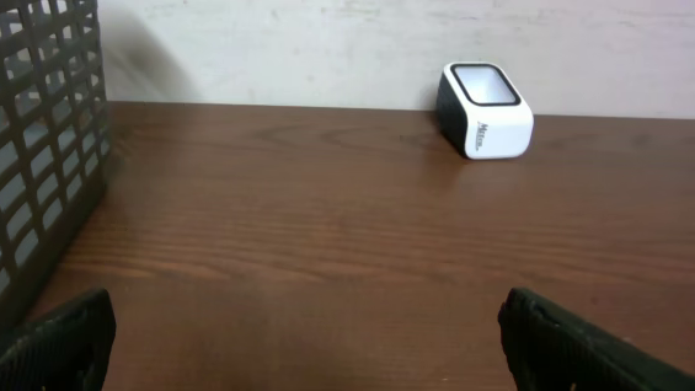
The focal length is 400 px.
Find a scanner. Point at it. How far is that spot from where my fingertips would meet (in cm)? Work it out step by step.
Where the fingertips would meet: at (300, 311), depth ≈ 9.5 cm
Scanner: at (485, 113), depth ≈ 46.2 cm
Ahead = object depth - fingertip depth = 46.2 - 9.5 = 36.7 cm
Right of the fingertips ≈ 21.1 cm
Down from the fingertips ≈ -10.0 cm
Straight-line distance = √(ahead² + right² + down²) = √(36.7² + 21.1² + (-10.0)²) = 43.5 cm
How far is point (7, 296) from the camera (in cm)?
25.7
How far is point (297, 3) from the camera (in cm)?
53.1
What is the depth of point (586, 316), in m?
0.299
